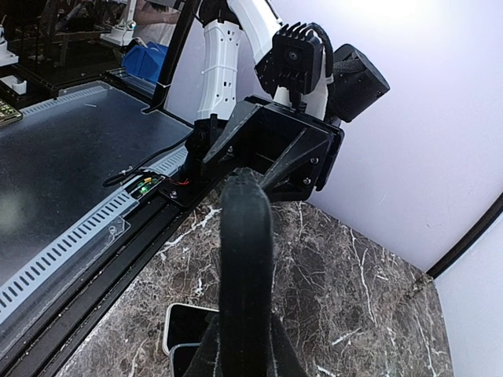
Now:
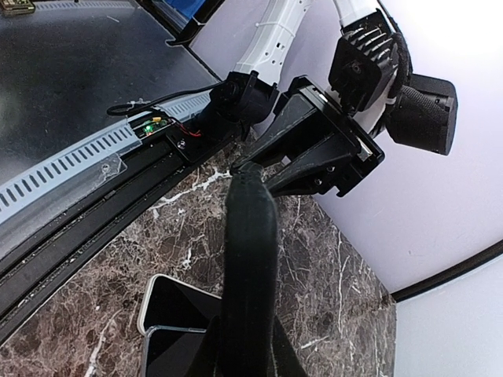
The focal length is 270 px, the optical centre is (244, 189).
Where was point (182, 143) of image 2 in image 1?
[174, 193]
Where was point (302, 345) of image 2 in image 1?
[333, 341]
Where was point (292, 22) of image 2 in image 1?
[230, 59]
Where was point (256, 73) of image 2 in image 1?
[215, 115]
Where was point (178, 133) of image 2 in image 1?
[169, 185]
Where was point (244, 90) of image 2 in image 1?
[210, 133]
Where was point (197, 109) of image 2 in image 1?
[182, 161]
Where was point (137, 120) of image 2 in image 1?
[131, 185]
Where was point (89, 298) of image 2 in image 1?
[118, 334]
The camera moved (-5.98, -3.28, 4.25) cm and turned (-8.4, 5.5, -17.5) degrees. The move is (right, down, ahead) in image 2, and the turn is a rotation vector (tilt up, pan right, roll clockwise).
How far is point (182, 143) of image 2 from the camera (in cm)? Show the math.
Match in image 1: (174, 193)
Lens distortion: small
With the camera's turn undone = (174, 193) rotated by (8.4, -5.5, 17.5) degrees = (153, 127)
Shift in x = 153 − 182 = -29 px
Pixels from centre = 153 − 244 = -91 px
Depth = (focal length × move right − pixels from centre × move ahead) / shift = (270 × (-5.98) − (-91) × 4.25) / (-29) = (-1614.6 − (-386.75)) / (-29) = -1227.85 / (-29) = 42.3 cm
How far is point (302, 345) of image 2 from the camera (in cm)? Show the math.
Match in image 1: (333, 341)
Lens distortion: too large to triangulate
Depth by eye ≈ 38.3 cm
